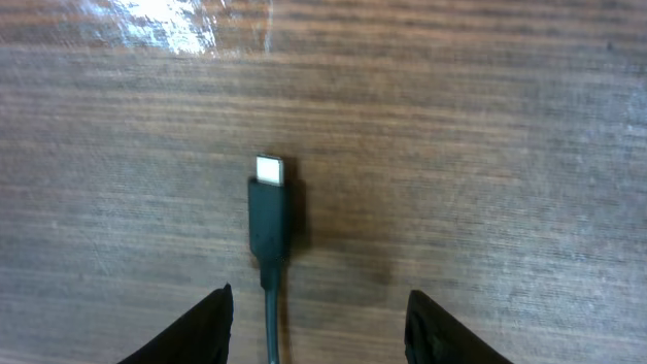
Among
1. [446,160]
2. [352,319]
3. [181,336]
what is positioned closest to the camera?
[181,336]

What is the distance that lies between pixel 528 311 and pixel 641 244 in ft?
0.12

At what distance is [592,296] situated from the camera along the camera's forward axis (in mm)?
100

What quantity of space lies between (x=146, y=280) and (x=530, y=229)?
0.12 meters

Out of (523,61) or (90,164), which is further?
(90,164)

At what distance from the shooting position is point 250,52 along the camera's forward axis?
82 mm

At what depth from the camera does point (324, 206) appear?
0.10m

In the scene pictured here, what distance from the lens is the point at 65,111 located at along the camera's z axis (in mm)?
93

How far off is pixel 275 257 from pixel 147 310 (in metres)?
0.06

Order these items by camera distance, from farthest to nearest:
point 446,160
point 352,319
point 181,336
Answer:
point 352,319 → point 446,160 → point 181,336

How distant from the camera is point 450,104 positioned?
0.272ft

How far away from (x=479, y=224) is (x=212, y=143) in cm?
7.8

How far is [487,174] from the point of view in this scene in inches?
3.49

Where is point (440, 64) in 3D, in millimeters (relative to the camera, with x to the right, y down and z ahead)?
(28, -28, 80)

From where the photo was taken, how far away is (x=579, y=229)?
3.63 inches

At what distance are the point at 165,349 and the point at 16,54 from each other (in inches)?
3.47

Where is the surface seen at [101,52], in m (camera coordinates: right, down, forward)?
(-0.058, -0.034, 0.086)

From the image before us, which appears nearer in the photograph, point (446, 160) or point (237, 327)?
point (446, 160)

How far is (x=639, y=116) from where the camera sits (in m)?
0.08

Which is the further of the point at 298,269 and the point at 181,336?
the point at 298,269

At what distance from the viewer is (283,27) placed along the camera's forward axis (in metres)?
0.08

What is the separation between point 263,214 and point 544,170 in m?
0.07

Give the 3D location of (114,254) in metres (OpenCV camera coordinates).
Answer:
(-0.070, 0.024, 0.111)
